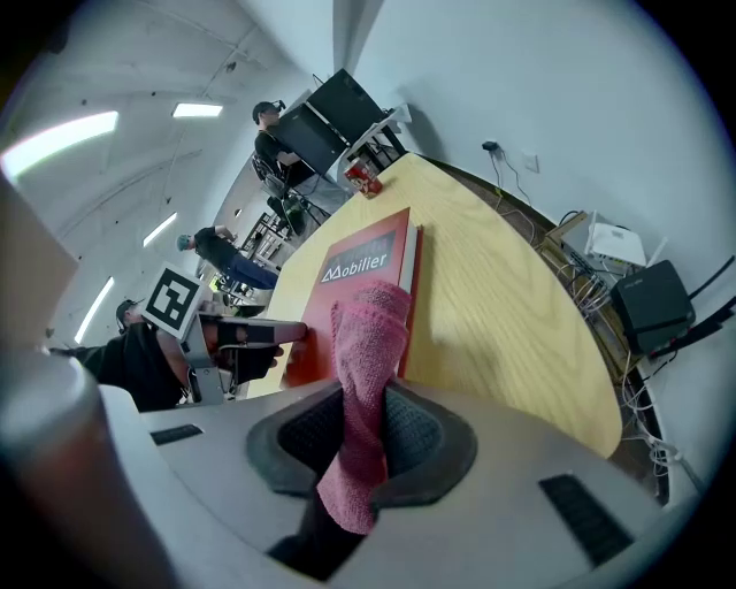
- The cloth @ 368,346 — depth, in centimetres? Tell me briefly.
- It's 9.4 cm away.
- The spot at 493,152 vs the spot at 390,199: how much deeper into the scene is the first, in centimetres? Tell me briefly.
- The gap is 36.4 cm.
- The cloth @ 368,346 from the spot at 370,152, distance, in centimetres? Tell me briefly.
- Best guess: 222.1 cm.
